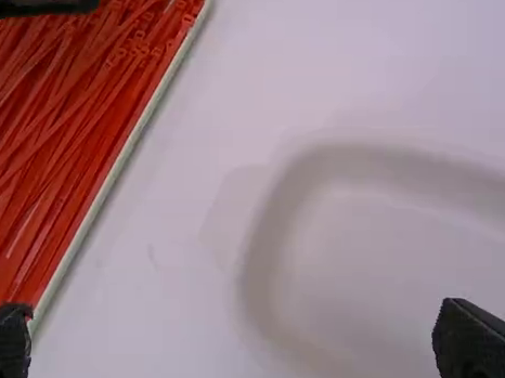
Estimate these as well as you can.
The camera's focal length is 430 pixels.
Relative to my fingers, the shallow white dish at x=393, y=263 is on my right.
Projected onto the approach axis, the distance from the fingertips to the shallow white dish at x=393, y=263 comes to 5 inches.
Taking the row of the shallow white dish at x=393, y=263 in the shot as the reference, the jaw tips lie below it.
